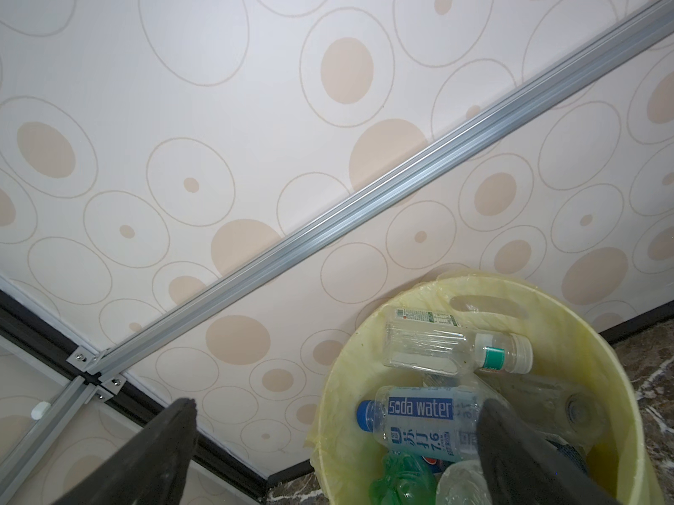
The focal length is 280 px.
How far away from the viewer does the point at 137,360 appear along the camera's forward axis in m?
0.433

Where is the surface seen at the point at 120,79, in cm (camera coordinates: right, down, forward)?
(-22.8, -17.1, 29.8)

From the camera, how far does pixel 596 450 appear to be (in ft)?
0.822

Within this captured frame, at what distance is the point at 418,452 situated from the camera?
0.265 metres

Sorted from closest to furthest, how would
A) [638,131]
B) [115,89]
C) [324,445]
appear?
[324,445] < [115,89] < [638,131]

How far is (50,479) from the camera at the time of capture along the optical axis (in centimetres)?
37.5

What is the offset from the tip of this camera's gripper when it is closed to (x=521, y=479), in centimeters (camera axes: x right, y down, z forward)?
(4.9, 0.5, -2.0)

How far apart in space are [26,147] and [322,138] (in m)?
0.337

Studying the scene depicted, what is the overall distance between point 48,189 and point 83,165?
5.7cm

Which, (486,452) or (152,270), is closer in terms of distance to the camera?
(486,452)

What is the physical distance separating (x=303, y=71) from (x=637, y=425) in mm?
384

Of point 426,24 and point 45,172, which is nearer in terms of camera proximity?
point 426,24

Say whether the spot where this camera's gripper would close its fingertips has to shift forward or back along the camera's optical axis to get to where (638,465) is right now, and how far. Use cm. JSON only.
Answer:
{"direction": "forward", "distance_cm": 7.2}

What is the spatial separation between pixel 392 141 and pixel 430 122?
48mm

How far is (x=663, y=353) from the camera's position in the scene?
0.427 metres

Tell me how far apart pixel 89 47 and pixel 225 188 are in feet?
0.577

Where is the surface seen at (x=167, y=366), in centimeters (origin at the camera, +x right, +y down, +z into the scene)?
(-29.3, 18.5, 49.0)

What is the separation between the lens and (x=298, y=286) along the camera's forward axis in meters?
0.436

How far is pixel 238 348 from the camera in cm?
48.3

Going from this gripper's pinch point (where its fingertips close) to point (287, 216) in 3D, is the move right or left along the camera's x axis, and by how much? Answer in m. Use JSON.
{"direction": "left", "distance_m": 0.066}

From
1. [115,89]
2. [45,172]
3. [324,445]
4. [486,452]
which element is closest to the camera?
[486,452]

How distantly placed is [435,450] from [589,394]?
0.147 meters

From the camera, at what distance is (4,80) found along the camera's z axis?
29.2cm

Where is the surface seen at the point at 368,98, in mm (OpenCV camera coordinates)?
(36, -163, 321)

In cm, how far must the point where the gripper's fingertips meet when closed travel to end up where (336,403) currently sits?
25.8

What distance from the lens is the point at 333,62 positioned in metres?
0.302

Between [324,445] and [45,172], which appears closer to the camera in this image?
[324,445]
